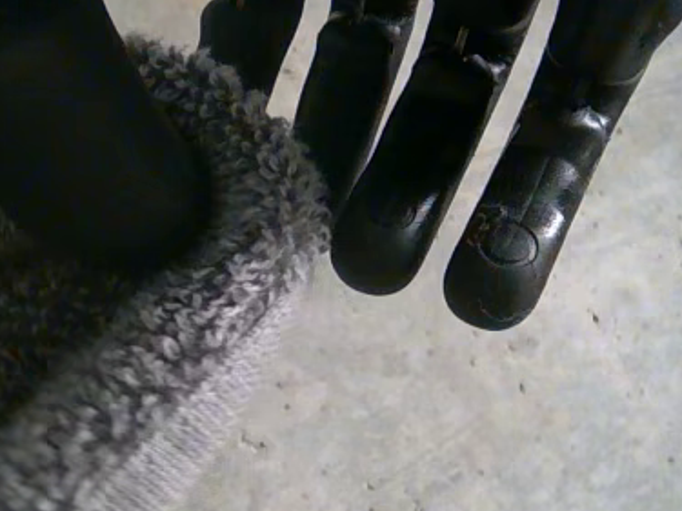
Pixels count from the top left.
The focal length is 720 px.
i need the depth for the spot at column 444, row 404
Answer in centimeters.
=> Roughly 69.3 cm
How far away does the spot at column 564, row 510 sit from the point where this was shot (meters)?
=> Roughly 0.683 m
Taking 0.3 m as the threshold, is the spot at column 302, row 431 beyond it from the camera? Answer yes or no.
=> Yes
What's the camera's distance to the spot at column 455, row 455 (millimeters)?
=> Roughly 676 mm
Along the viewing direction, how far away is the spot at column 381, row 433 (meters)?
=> Roughly 0.666 m
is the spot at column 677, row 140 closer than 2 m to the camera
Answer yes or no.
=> Yes
